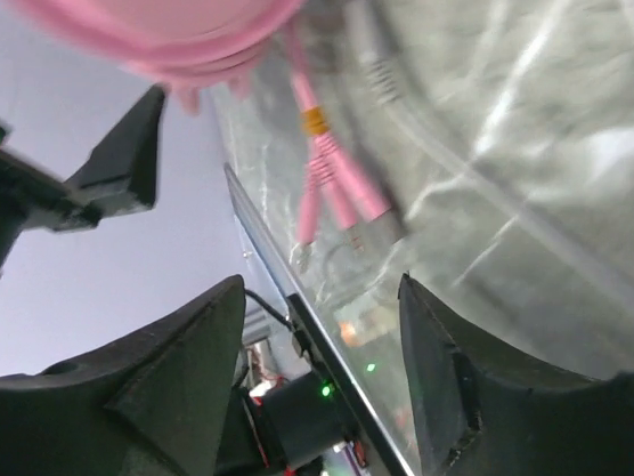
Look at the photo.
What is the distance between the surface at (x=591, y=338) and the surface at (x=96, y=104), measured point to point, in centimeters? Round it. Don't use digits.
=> forty-five centimetres
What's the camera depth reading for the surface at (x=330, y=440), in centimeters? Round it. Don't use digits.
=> thirty-six centimetres
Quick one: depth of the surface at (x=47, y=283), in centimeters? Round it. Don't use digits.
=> fifty-four centimetres
